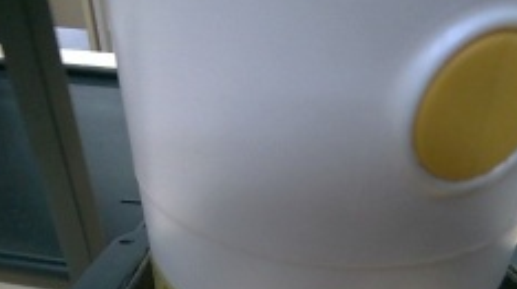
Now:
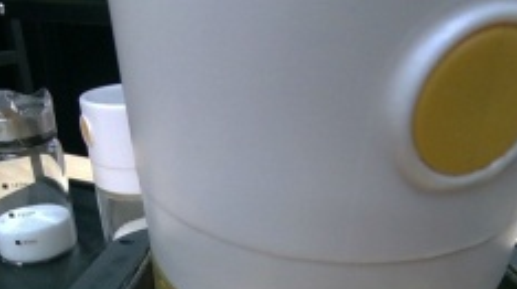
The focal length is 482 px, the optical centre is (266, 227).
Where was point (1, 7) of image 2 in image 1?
out of view
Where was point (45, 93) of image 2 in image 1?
out of view
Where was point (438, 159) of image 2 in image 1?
on the gripper
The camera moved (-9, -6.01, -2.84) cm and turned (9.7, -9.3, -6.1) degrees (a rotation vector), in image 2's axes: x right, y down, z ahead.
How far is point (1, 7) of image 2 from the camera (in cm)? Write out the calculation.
Match in image 1: out of view, so can't triangulate
Depth by eye ≈ 41.1 cm
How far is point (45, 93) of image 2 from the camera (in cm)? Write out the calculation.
Match in image 1: out of view, so can't triangulate
Depth by eye ≈ 32.4 cm
